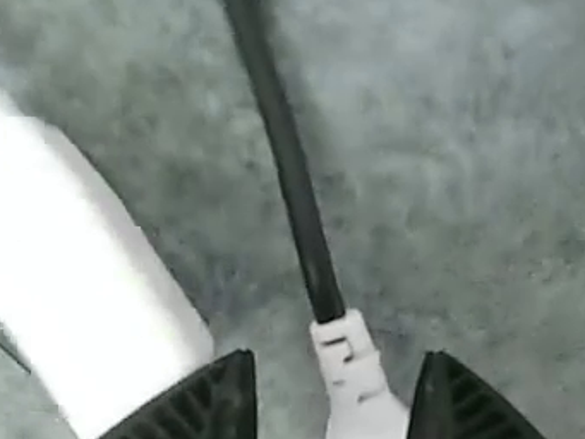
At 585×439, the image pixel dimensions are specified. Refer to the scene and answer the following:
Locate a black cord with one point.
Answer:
(254, 66)

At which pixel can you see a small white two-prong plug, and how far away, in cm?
(362, 434), 13.6 cm

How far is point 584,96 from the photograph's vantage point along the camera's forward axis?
0.148 metres

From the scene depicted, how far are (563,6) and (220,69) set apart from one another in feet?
0.217

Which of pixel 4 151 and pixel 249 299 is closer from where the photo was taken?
pixel 4 151

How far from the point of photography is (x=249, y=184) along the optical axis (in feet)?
0.481

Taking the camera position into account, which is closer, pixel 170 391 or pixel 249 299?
pixel 170 391

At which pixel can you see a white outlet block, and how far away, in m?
(59, 271), 0.115 m

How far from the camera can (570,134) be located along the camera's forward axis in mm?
149

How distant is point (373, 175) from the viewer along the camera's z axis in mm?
147

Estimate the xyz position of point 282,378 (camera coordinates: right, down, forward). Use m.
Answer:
(-0.002, 0.031, 0.148)

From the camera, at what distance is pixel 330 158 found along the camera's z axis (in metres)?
0.147

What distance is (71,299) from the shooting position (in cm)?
11.5

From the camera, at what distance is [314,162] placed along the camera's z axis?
147 mm

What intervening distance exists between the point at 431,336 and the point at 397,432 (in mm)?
22

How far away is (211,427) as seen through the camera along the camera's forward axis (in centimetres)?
11.0

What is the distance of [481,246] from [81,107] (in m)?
0.080

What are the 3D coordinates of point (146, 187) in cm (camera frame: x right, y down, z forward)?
(-2.7, -0.6, 14.6)
